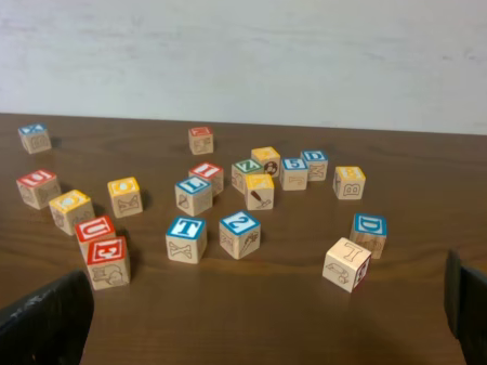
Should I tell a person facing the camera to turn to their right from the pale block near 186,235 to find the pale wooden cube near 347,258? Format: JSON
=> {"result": "no"}
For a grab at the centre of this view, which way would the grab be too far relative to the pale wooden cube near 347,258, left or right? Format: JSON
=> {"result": "left"}
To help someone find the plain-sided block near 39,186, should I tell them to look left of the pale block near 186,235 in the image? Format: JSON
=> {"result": "yes"}
